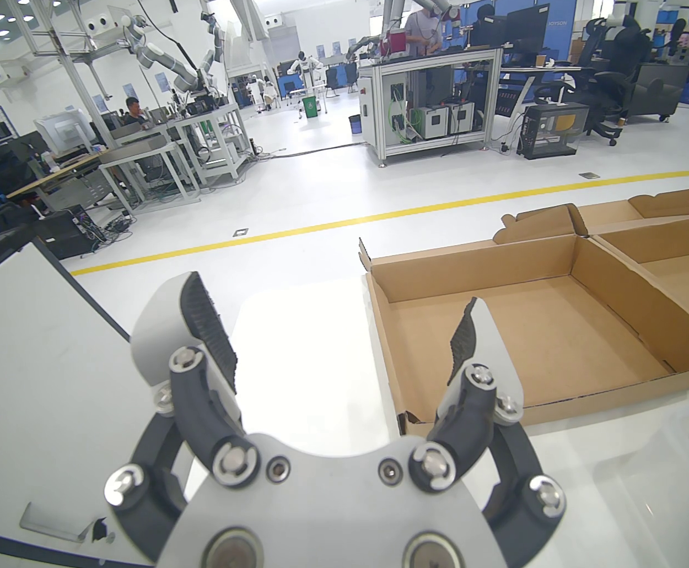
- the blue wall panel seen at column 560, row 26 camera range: 2.97 m
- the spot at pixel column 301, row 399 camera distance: 0.32 m
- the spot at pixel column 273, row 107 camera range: 6.64 m
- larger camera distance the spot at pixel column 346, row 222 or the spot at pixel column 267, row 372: The spot at pixel column 346, row 222
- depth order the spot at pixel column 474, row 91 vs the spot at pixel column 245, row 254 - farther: The spot at pixel column 474, row 91
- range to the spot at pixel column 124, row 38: 2.77 m
